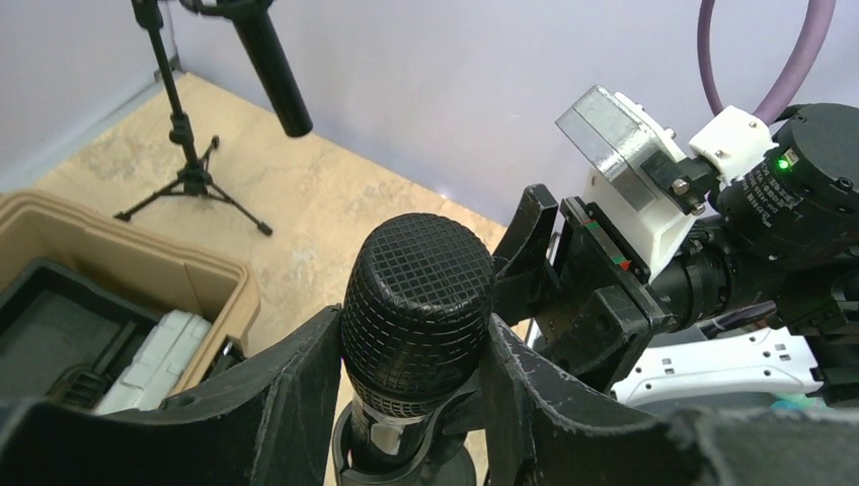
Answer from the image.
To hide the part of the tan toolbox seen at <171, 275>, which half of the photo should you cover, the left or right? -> left
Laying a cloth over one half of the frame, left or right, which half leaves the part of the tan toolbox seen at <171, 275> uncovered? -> right
